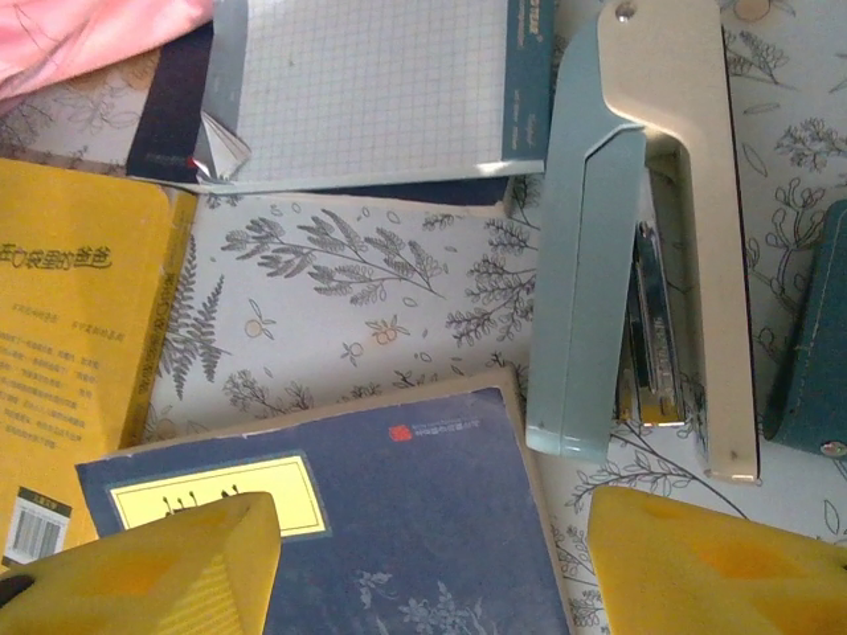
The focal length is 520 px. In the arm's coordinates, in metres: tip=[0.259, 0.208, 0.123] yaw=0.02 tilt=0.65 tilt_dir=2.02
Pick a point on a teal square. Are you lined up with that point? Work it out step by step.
Teal square: at (814, 338)
Spot straight below the gripper: (503, 459)
Error right in the image ≈ 0.095 m
Error up in the image ≈ 0.036 m
Image right, in the arm's axes = (cos(yaw), sin(yaw)) = (cos(0.02), sin(0.02)) = (1.000, 0.020)
Image up, in the arm's axes = (-sin(yaw), cos(yaw)) = (-0.020, 1.000)
Move = error right × image right + error up × image up = 0.095 × (1.000, 0.020) + 0.036 × (-0.020, 1.000) = (0.094, 0.038) m
New position = tip + move = (0.259, 0.208) + (0.094, 0.038) = (0.353, 0.246) m
Length of the move = √(0.094² + 0.038²) = 0.101 m
Lined up (within 0.02 m)? 0.101 ≥ 0.02, so no
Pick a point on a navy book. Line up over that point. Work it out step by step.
Navy book: at (384, 516)
Spot straight below the gripper: (503, 459)
Error right in the image ≈ -0.044 m
Error up in the image ≈ -0.021 m
Image right, in the arm's axes = (cos(yaw), sin(yaw)) = (cos(0.02), sin(0.02)) = (1.000, 0.020)
Image up, in the arm's axes = (-sin(yaw), cos(yaw)) = (-0.020, 1.000)
Move = error right × image right + error up × image up = -0.044 × (1.000, 0.020) + (-0.021) × (-0.020, 1.000) = (-0.044, -0.022) m
New position = tip + move = (0.259, 0.208) + (-0.044, -0.022) = (0.215, 0.186) m
Length of the move = √((-0.044)² + (-0.022)²) = 0.049 m
Lined up before moving (within 0.02 m)? 0.049 ≥ 0.02, so no
